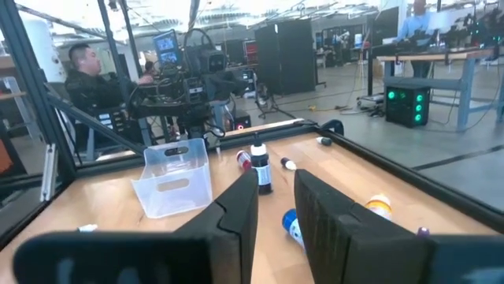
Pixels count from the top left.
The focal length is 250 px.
[request] Between the orange-yellow bottle seen at x=379, y=203 and the blue bottle seen at x=289, y=220, which would min() with key set to pixel x return, the orange-yellow bottle seen at x=379, y=203 or the blue bottle seen at x=289, y=220?
[reply] The blue bottle.
[request] Suppose the robot picks up the orange-yellow bottle seen at x=379, y=203, then the dark white-capped dropper bottle seen at x=260, y=156. Which way does its hand move between the picks, right or left?
[reply] Left.
[request] If objects in the photo were listed from top to bottom, which of the dark white-capped dropper bottle seen at x=260, y=156 or the blue bottle seen at x=289, y=220 would come earlier?
[reply] The dark white-capped dropper bottle.
[request] Tearing strips off a print of this image starting at its bottom, which of the dark white-capped dropper bottle seen at x=260, y=156 or the blue bottle seen at x=289, y=220 is torn away first?
[reply] The blue bottle.
